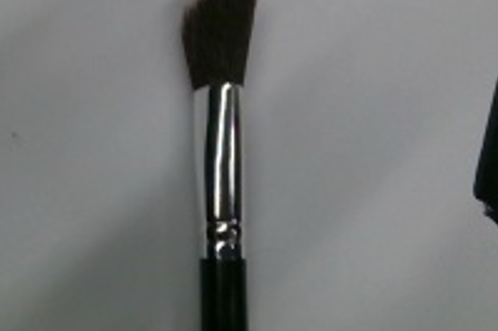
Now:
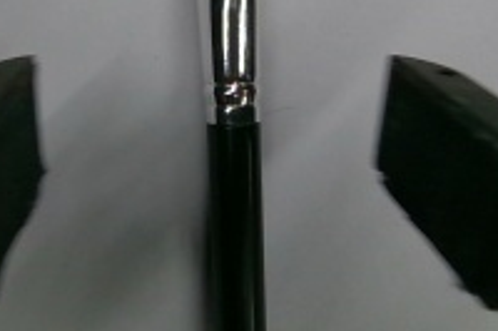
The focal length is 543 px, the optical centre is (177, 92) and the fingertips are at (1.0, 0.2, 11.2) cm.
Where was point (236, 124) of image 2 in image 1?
[226, 259]
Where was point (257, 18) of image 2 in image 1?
[243, 172]
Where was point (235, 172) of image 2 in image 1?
[222, 303]
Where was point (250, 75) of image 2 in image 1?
[237, 219]
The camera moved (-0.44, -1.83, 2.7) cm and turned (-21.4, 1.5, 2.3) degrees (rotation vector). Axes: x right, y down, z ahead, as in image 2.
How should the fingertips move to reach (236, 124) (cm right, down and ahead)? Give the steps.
Same point in image 1: (226, 259)
Lens distortion: small
With the camera's turn undone = (226, 259) rotated by (21.4, -1.5, -2.3) degrees = (212, 49)
Parallax in y = 49 - 124 = -75 px
Pixels from centre = 49 - 92 = -43 px
Depth = (focal length * move down - pixels from centre * move ahead) / parallax = (543 * (-1.83) - (-43) * 2.7) / (-75) = (-993.69 - (-116.1)) / (-75) = -877.59 / (-75) = 11.7 cm
Right of the camera = (x - centre x) * depth / focal length = (236 - 177) * 11.7 / 543 = 1.3 cm
Down from the camera = (y - centre y) * depth / focal length = (124 - 92) * 11.7 / 543 = 0.7 cm
From the fingertips = (right, down, depth) - fingertips = (1.3, 0.7, 11.7) - (1.0, 0.2, 11.2) = (0.3, 0.5, 0.5) cm
Between the fingers? yes
